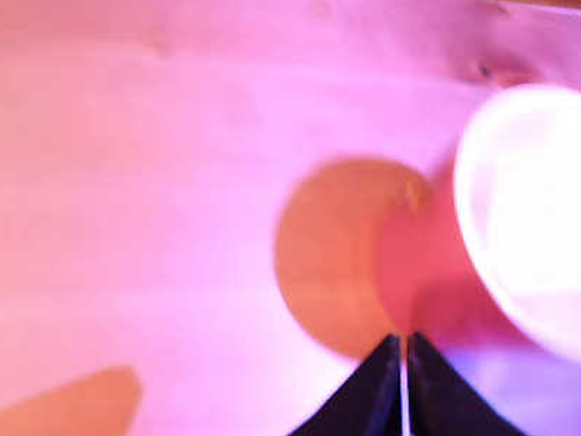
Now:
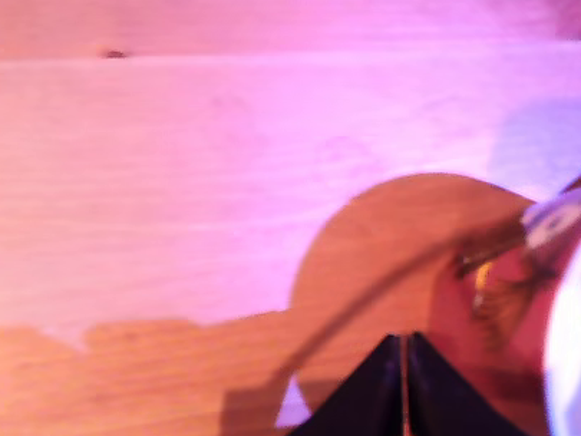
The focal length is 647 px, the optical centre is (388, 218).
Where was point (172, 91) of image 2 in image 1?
[200, 79]
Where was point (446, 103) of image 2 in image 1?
[383, 111]
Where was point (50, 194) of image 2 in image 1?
[111, 135]
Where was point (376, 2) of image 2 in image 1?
[337, 42]
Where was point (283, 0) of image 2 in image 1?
[276, 33]
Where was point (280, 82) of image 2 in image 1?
[273, 83]
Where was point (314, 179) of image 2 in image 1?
[294, 148]
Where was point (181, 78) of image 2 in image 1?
[206, 72]
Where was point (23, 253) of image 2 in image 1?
[88, 171]
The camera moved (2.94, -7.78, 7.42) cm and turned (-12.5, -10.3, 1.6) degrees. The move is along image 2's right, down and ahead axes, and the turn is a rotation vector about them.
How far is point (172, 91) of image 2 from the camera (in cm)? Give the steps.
Match in image 1: (200, 79)
Lens distortion: small
With the camera's turn undone = (200, 79) rotated by (12.5, 10.3, -1.6) degrees = (307, -66)
Parallax in y = -66 - 91 = -157 px
Pixels from centre = -66 - 218 = -284 px
Depth = (focal length × move down - pixels from centre × move ahead) / parallax = (647 × (-7.78) - (-284) × 7.42) / (-157) = (-5033.66 - (-2107.28)) / (-157) = -2926.38 / (-157) = 18.6 cm
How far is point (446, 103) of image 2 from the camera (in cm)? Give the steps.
Match in image 1: (383, 111)
Lens distortion: small
With the camera's turn undone = (383, 111) rotated by (12.5, 10.3, -1.6) degrees = (499, -47)
Parallax in y = -47 - 103 = -150 px
Pixels from centre = -47 - 218 = -265 px
Depth = (focal length × move down - pixels from centre × move ahead) / parallax = (647 × (-7.78) - (-265) × 7.42) / (-150) = (-5033.66 - (-1966.3)) / (-150) = -3067.36 / (-150) = 20.4 cm
